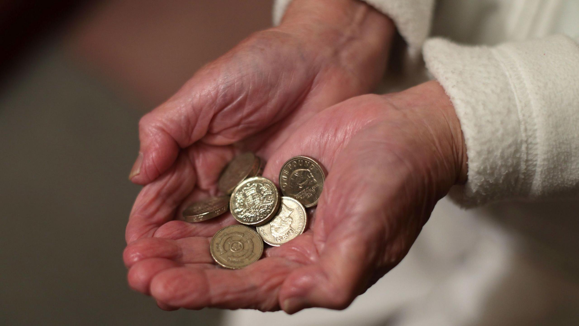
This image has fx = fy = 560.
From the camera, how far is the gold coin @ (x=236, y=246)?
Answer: I'd say 23.1 centimetres.
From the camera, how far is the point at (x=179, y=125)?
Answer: I'd say 25.2 centimetres.
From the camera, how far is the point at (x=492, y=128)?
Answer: I'd say 20.8 centimetres.
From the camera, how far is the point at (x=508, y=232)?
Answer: I'd say 27.1 centimetres.
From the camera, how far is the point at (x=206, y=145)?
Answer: I'd say 27.5 centimetres.
